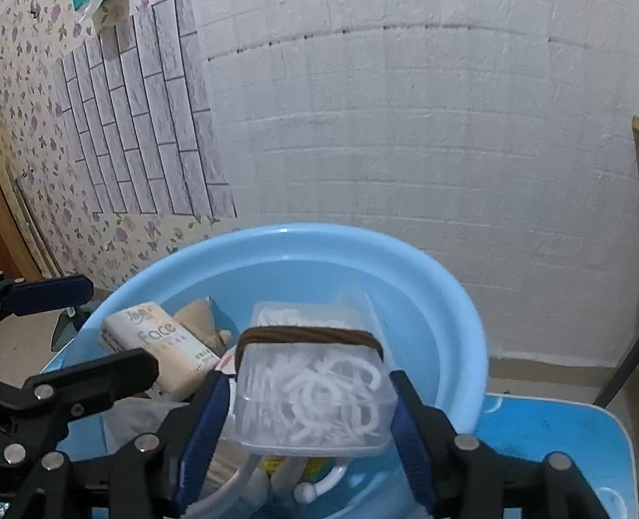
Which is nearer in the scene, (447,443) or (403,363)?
(447,443)

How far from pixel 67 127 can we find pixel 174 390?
1.163 m

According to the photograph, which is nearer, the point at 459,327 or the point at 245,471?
the point at 245,471

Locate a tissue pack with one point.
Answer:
(151, 341)

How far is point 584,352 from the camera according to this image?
68.3cm

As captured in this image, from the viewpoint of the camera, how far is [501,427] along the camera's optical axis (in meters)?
0.196

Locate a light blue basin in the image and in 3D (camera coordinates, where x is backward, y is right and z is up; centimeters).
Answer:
(310, 234), at (-27.5, -0.7, 2.0)

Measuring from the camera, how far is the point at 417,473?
0.071 metres

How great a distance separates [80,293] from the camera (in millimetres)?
164

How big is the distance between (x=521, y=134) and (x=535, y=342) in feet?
1.743

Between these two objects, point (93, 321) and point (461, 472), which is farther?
point (93, 321)

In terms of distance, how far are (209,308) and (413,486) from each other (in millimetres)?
219

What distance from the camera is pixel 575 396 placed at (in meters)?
0.688

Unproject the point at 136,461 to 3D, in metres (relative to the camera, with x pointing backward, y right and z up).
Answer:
(-0.059, -0.042, -0.046)

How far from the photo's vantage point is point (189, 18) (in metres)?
0.566

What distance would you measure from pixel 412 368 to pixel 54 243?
173.4 centimetres

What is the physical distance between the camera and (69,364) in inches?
6.35

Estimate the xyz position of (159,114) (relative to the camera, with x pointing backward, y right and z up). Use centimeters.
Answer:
(-73.2, -40.0, 37.9)

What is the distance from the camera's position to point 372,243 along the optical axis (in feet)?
0.818
